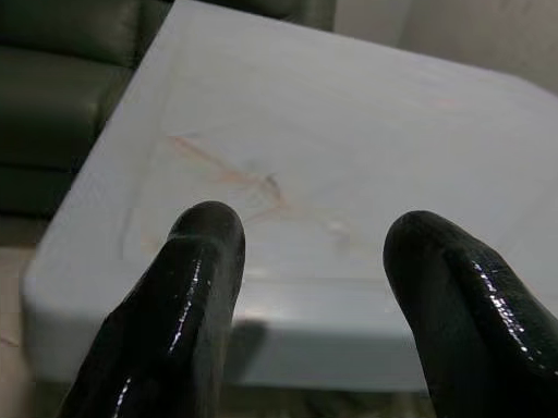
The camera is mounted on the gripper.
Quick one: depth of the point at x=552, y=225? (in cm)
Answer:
34.9cm
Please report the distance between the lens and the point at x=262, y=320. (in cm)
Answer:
18.8cm
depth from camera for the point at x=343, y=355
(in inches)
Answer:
7.7in
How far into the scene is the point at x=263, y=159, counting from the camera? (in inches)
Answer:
12.6in
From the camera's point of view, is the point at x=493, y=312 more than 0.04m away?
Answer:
yes
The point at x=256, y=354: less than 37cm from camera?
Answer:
yes
